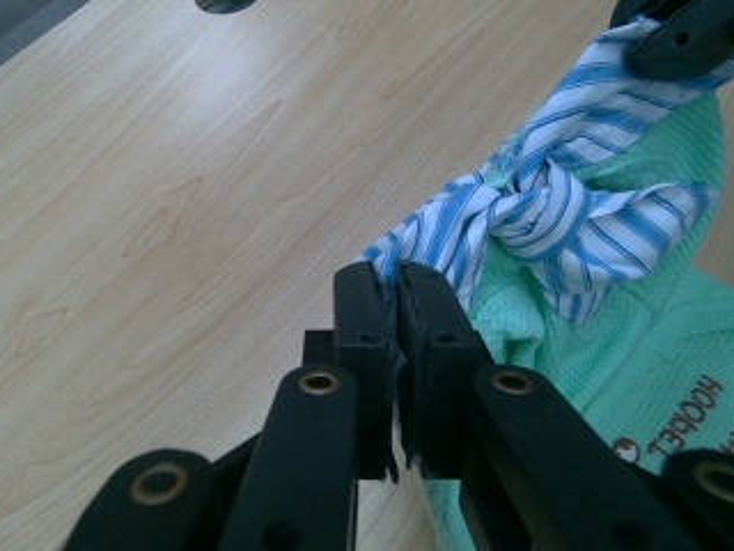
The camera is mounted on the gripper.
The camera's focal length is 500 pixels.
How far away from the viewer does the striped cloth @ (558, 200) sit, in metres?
The camera is 0.111 m from the striped cloth @ (558, 200).
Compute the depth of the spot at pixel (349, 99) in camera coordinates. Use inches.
Depth: 11.9 in.
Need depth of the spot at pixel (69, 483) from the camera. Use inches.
Approximately 8.1 in.
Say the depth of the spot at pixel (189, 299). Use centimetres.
I'd estimate 24.5 cm.
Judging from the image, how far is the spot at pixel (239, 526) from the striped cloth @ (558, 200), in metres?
roughly 0.092 m
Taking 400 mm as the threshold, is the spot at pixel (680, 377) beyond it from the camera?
no
